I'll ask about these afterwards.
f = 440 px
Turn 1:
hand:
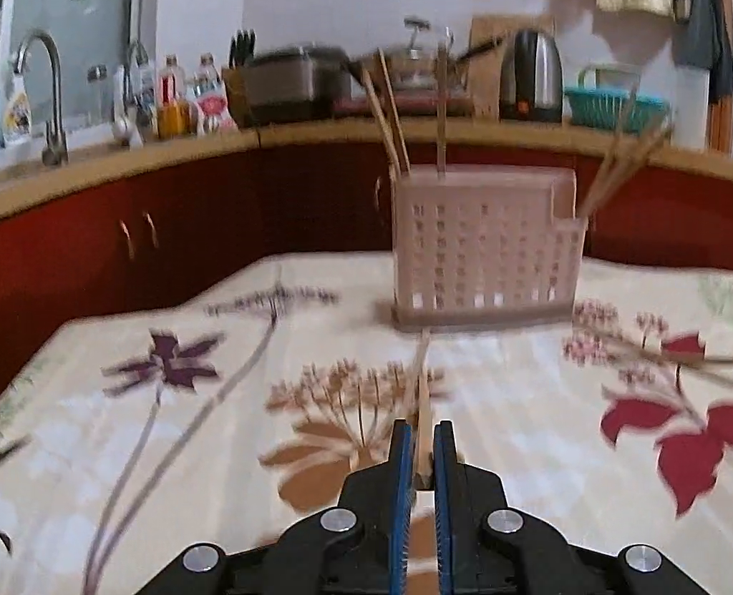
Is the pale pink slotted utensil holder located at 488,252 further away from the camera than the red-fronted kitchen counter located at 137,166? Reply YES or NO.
NO

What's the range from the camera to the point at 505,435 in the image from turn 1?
27.3 centimeters

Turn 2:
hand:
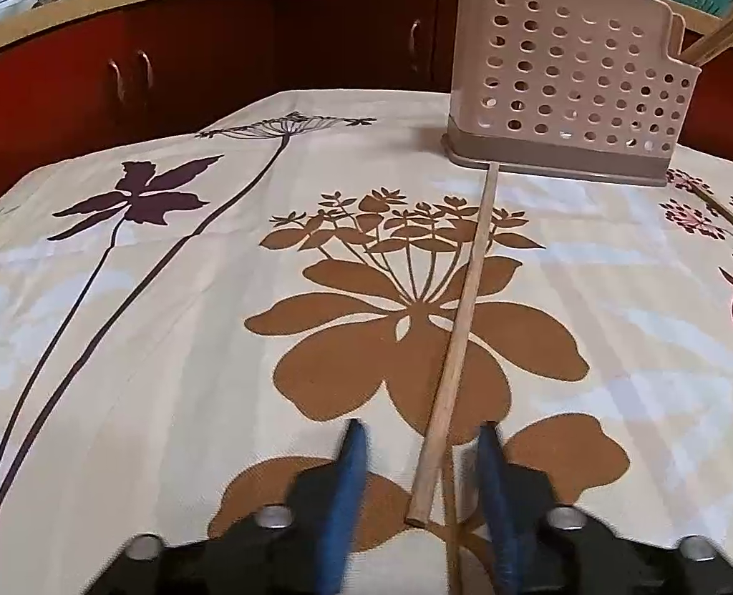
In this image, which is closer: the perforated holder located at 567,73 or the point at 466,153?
the perforated holder located at 567,73

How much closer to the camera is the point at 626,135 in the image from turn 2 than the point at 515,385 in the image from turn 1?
6.2 centimeters

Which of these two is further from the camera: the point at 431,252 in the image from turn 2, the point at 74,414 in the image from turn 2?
the point at 431,252 in the image from turn 2

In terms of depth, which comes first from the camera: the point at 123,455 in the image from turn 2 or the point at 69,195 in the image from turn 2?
the point at 123,455 in the image from turn 2

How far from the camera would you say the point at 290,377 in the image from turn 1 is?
35.4 centimeters

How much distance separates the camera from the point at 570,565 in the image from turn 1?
5.5 centimeters

